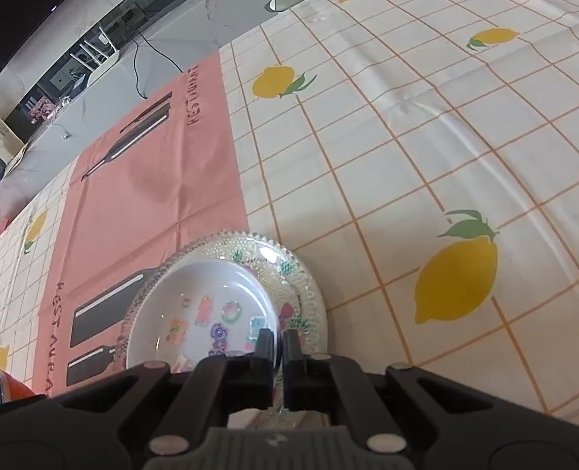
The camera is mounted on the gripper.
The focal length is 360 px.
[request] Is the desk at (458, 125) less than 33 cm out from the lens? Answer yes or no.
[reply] yes
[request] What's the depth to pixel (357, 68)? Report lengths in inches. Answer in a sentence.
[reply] From the viewpoint of this photo, pixel (357, 68) is 12.1 in away.
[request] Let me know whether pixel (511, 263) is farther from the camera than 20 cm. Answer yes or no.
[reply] no
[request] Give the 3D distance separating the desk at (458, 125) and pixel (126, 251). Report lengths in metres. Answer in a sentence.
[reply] Measured point to point, the desk at (458, 125) and pixel (126, 251) are 0.299 m apart.
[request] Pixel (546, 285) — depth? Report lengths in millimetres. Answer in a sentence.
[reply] The distance from the camera to pixel (546, 285) is 149 mm.
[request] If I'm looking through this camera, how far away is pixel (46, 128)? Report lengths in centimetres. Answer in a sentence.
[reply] The camera sees pixel (46, 128) at a depth of 145.0 cm.
